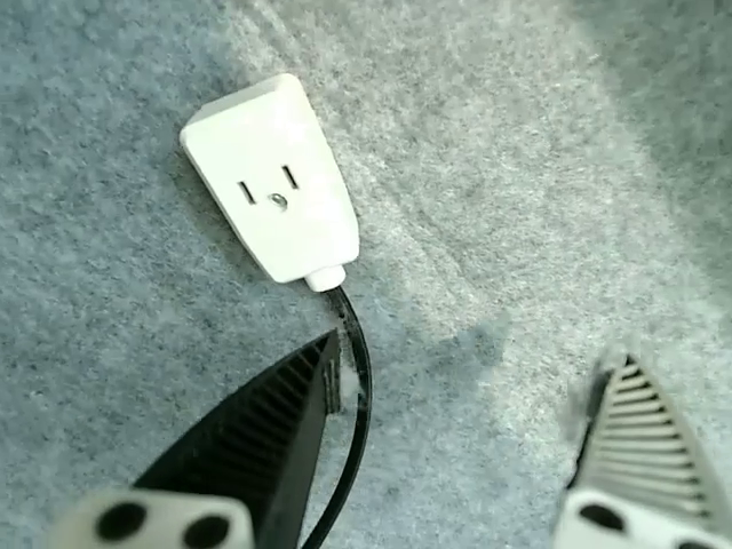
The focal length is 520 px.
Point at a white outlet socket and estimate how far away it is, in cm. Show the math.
Pixel: (271, 184)
Edge pixels: (231, 93), (325, 289)
Apparent span = √((325 - 231)² + (289 - 93)²) = 217 px
Real span ≈ 5.8 cm
Depth = focal length × real span / apparent span = 520 × 5.8 / 217 = 13.9 cm
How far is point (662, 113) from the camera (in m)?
0.138
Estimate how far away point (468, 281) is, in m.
0.160
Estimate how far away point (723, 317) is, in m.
0.165
